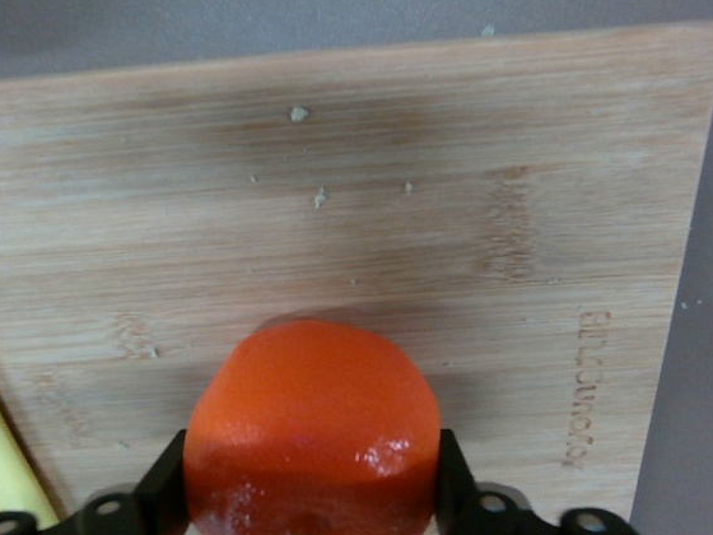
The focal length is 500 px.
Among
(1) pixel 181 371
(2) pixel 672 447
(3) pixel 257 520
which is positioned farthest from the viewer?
(2) pixel 672 447

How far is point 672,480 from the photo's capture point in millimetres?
206

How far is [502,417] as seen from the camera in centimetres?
17.7

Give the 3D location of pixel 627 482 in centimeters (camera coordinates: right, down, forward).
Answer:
(10.4, 8.3, 19.2)

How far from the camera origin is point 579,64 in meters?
0.13

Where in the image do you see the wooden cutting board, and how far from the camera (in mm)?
(444, 204), 145 mm

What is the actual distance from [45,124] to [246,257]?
6.6cm

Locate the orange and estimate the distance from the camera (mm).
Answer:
[311,441], 118 mm

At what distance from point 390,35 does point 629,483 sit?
18.5 centimetres

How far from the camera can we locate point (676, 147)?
0.14 metres

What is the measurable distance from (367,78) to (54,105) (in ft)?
0.28

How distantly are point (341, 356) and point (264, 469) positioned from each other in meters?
0.03

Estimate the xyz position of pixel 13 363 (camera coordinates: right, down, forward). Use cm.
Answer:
(-11.6, 3.3, 16.4)

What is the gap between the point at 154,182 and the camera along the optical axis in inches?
5.51

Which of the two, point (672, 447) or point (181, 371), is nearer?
point (181, 371)

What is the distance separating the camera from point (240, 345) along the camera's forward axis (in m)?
0.15

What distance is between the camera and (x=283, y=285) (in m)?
0.15

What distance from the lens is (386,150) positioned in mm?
138

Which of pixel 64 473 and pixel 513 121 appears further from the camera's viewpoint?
pixel 64 473
